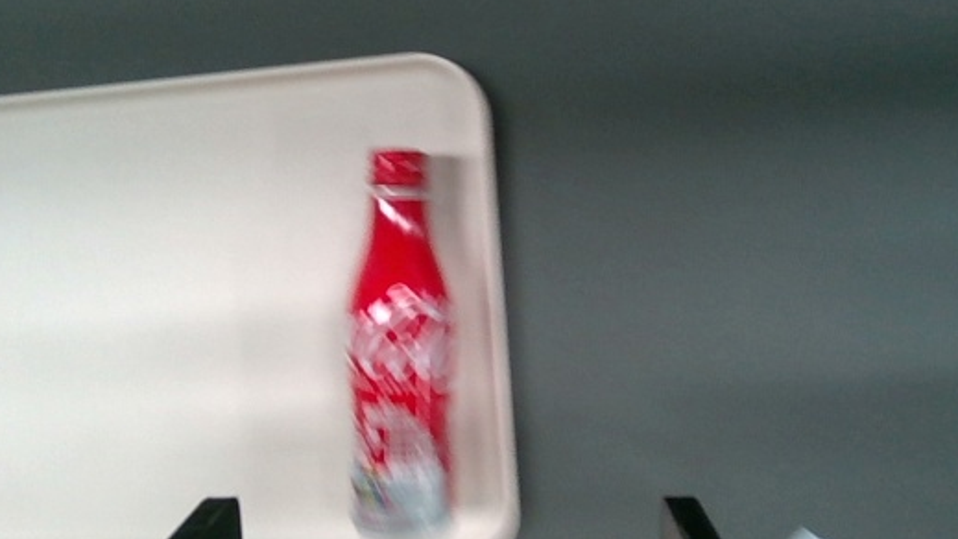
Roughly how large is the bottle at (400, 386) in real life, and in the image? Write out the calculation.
Physical size ≈ 19.6 cm
Opposite edges: (400, 150), (400, 536)
Size in the image = 536 - 150 = 386 px
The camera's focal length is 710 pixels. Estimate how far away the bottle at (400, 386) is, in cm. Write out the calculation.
Distance = focal length * physical size / size in the image = 710 * 19.6 / 386 = 36.1 cm
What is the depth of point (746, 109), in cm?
36.4
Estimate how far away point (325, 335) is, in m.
0.39
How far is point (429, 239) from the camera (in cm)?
35.6
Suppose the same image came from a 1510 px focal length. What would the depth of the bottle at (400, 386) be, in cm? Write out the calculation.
Distance = focal length * physical size / size in the image = 1510 * 19.6 / 386 = 76.7 cm
